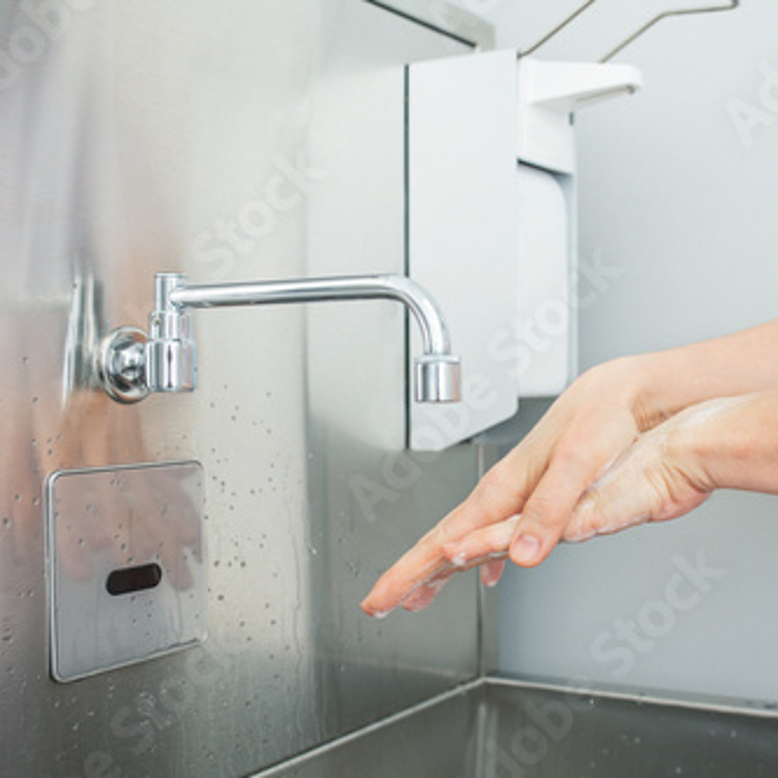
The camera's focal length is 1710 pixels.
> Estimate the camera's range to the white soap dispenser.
110.9 centimeters
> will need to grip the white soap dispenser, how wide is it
10.8 centimeters
